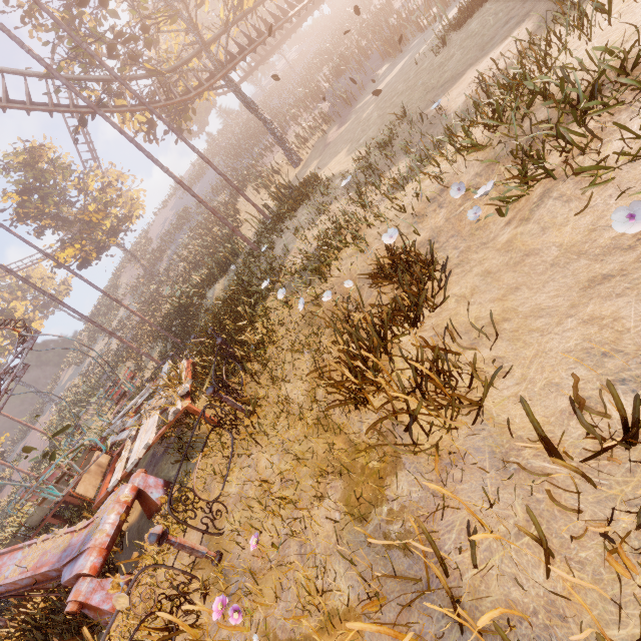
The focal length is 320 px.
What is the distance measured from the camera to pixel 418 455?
233 centimetres

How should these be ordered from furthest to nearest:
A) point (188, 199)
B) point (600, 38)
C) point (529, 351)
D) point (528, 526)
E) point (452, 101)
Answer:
point (188, 199), point (452, 101), point (600, 38), point (529, 351), point (528, 526)

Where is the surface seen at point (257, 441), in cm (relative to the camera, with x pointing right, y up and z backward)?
(-84, -163, -432)

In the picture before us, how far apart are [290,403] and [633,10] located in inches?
218

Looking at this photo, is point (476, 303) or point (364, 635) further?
point (476, 303)

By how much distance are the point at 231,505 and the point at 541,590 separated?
3249 mm

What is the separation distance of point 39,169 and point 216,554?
36.0m

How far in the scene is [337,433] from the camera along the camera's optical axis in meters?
3.23

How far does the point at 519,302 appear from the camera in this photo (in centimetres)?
275

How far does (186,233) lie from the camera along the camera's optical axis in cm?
4069

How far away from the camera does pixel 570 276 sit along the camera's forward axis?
2.54m

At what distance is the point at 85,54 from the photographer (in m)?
15.2

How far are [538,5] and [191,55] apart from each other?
64.4ft

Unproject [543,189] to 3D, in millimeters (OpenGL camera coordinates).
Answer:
(2127, 1247, -3059)

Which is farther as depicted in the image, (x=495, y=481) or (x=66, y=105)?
(x=66, y=105)

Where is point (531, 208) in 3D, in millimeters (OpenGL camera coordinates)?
(2053, 1088, -3121)

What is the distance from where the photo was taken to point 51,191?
28.4m

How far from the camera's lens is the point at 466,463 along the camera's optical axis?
210cm

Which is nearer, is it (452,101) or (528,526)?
(528,526)

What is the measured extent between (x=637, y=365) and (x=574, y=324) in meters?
0.52

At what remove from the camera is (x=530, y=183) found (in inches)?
135

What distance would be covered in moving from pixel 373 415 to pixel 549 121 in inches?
133

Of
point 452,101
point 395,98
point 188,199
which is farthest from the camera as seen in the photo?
point 188,199
